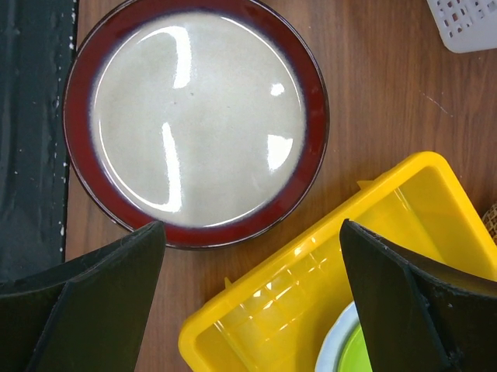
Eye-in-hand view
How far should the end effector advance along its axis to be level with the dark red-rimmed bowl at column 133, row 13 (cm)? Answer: 16.2 cm
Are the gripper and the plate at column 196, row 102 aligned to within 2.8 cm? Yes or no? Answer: no
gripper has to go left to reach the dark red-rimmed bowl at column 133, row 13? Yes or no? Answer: yes
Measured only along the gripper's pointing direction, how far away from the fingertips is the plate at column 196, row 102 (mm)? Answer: 130 mm
